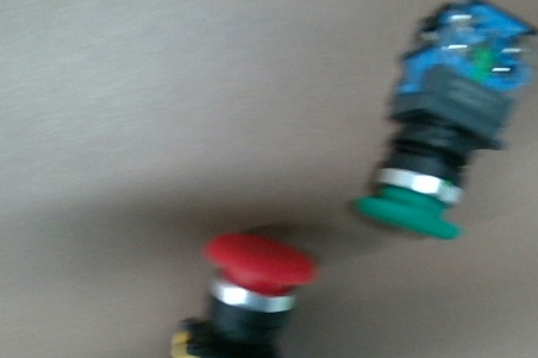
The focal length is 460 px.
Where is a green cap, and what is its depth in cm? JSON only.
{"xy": [404, 208], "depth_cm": 15.9}
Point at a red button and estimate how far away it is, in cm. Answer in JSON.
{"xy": [258, 263], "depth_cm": 15.3}
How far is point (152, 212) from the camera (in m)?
0.17
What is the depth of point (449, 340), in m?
0.20
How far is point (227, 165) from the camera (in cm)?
17.0
